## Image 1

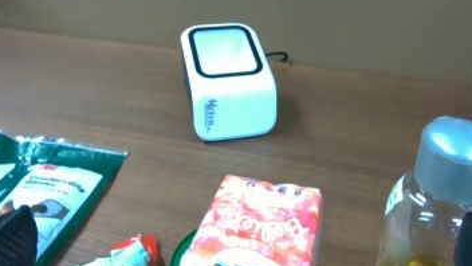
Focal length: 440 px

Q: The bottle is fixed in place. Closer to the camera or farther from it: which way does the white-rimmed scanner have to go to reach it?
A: Closer
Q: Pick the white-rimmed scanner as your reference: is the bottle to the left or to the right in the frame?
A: Right
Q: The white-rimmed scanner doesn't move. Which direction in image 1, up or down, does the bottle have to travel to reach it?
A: Up
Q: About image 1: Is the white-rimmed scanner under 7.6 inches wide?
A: Yes
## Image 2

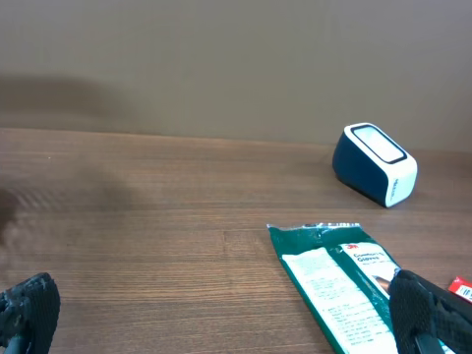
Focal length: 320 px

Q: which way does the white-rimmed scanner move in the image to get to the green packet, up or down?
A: Down
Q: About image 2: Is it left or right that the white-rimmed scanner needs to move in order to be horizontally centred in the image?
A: Left
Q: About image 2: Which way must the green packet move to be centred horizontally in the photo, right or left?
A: Left
